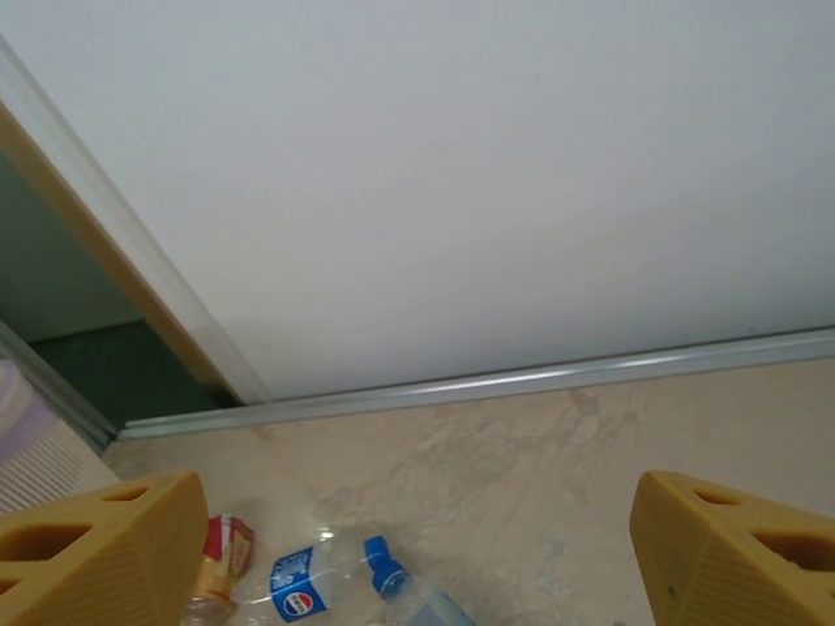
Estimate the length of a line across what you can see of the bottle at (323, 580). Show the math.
True span ≈ 12.6 cm
Edge pixels: (242, 580), (368, 580)
Apparent span = 368 − 242 = 126 px
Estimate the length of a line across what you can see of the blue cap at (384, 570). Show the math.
True span ≈ 5.4 cm
Edge pixels: (365, 544), (399, 591)
Apparent span = √((399 − 365)² + (591 − 544)²) = 58 px
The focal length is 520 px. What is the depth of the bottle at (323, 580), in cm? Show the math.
Distance = focal length × true span ÷ apparent span = 520 × 12.6 ÷ 126 = 52.0 cm
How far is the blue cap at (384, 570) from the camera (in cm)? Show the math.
Distance = focal length × true span ÷ apparent span = 520 × 5.4 ÷ 58 = 48.4 cm
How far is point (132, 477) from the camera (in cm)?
78.3
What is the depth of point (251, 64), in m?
0.532
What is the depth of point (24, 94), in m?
0.595
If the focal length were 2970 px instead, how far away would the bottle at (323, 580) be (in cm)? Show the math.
Distance = focal length × true span ÷ apparent span = 2970 × 12.6 ÷ 126 = 297.0 cm
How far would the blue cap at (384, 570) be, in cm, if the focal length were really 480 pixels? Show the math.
Distance = focal length × true span ÷ apparent span = 480 × 5.4 ÷ 58 = 44.7 cm
